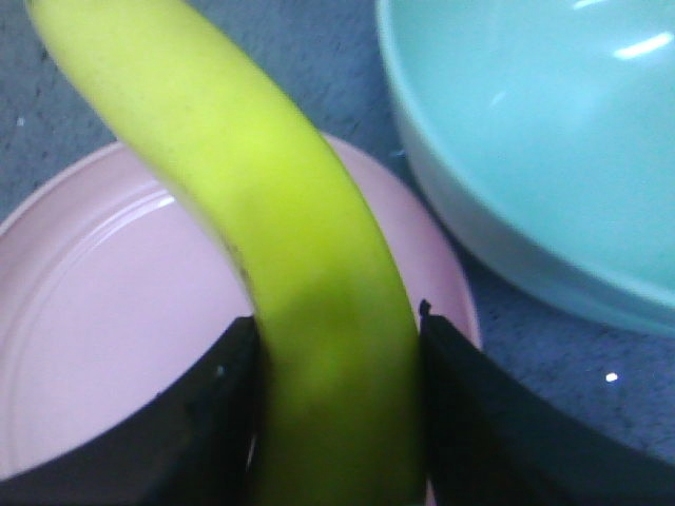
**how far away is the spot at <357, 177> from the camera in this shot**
0.215 m

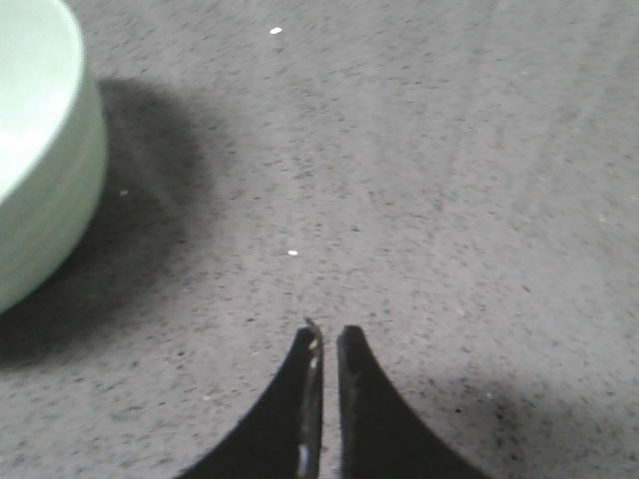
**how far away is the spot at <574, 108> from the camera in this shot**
0.308 m

